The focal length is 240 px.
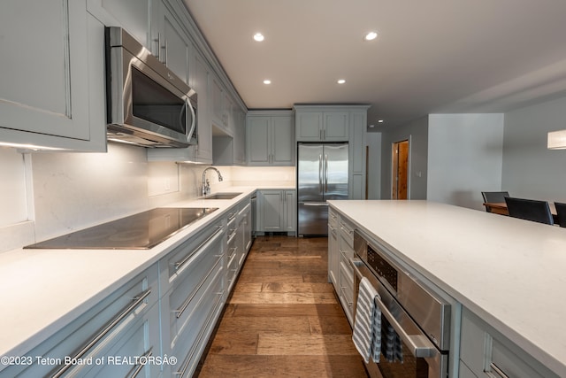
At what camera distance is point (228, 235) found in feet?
6.84

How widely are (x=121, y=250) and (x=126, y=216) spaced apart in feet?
2.60

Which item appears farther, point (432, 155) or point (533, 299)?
point (432, 155)

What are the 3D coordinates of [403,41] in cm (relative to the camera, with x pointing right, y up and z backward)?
(113, 138, -221)

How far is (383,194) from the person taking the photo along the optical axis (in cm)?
716

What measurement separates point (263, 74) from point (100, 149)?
2.44 metres

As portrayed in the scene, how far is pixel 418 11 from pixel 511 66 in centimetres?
188

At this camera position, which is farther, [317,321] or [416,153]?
[416,153]

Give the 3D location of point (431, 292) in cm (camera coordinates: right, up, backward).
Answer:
(47, -33, -75)

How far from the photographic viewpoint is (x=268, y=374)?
55.4 inches

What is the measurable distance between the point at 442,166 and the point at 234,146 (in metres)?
4.43

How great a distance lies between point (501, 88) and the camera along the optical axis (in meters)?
3.47

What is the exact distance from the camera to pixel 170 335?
1.03 m

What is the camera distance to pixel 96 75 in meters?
0.93

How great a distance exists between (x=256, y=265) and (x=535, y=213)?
3101mm

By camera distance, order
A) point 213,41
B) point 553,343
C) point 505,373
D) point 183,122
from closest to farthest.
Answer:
1. point 553,343
2. point 505,373
3. point 183,122
4. point 213,41

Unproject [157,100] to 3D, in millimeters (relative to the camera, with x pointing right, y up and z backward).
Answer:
(-693, 490, -1312)

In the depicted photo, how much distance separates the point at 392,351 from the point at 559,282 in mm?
612

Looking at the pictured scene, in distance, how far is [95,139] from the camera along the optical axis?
3.01 ft

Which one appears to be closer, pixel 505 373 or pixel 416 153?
pixel 505 373

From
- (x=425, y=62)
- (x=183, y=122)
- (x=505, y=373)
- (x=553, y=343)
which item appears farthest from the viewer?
(x=425, y=62)

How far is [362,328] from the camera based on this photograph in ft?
3.78

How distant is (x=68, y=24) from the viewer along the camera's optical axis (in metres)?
0.80
